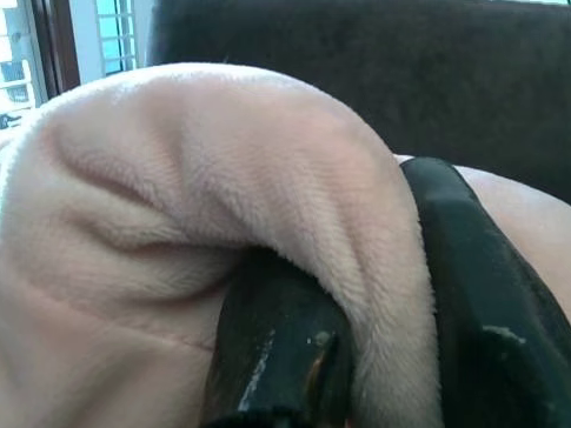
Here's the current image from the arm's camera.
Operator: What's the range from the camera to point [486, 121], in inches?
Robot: approximately 17.5 inches
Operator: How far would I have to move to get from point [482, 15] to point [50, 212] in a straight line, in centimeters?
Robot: approximately 48.8 centimeters
